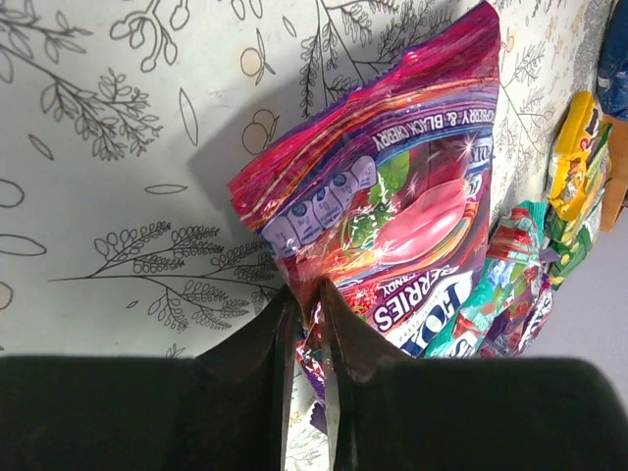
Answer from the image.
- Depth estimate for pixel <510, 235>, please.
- 297 millimeters.
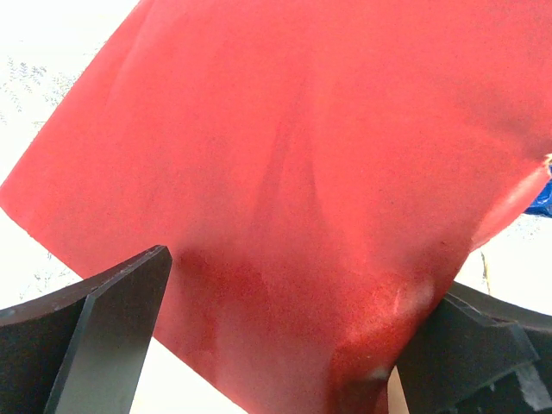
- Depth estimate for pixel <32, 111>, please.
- 315 millimeters.
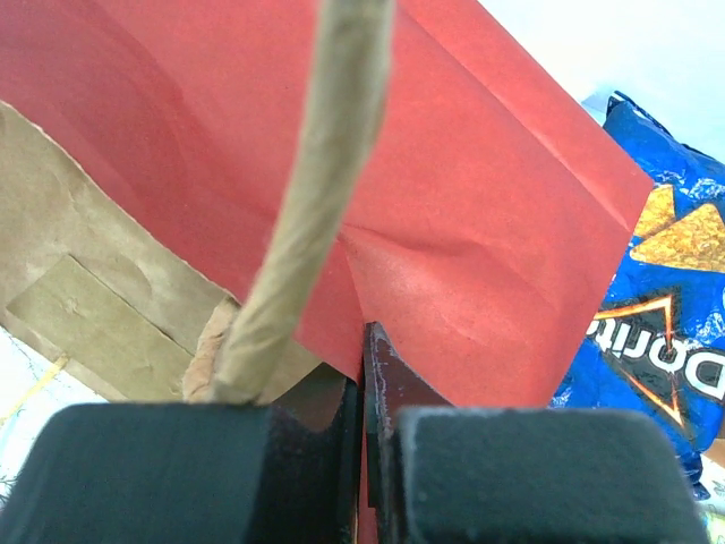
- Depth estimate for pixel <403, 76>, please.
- 186 millimeters.
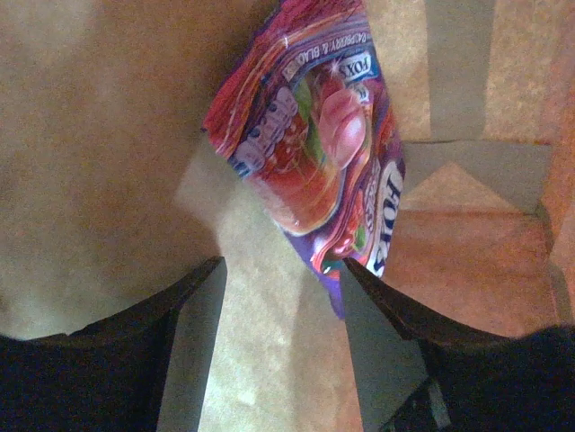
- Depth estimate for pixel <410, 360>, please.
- 68 millimeters.
